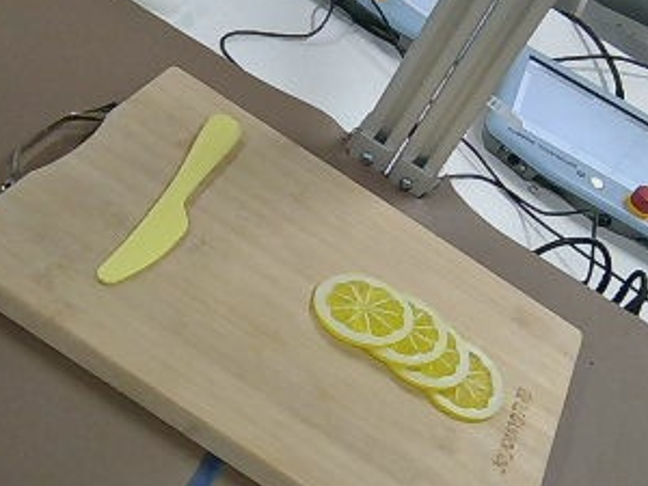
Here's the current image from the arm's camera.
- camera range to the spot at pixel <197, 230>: 23 in.
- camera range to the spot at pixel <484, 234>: 28 in.
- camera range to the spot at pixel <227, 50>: 37 in.
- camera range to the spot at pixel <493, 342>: 24 in.
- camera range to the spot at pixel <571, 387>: 25 in.
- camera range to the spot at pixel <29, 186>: 21 in.
